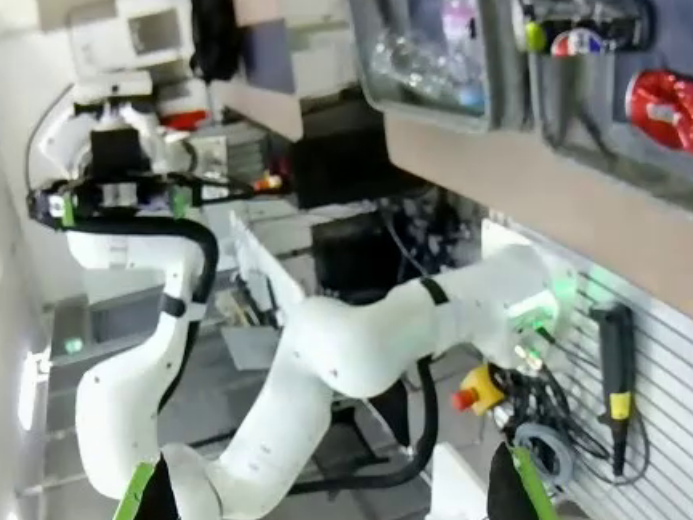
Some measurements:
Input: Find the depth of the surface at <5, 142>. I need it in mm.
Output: 4727 mm
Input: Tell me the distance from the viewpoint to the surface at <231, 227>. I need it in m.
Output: 2.744 m
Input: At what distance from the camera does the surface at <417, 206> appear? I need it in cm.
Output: 275.5 cm
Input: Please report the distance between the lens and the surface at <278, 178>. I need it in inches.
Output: 76.9 in
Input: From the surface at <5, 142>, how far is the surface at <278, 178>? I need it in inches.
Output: 161.0 in
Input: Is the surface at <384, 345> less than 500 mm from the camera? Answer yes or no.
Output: no
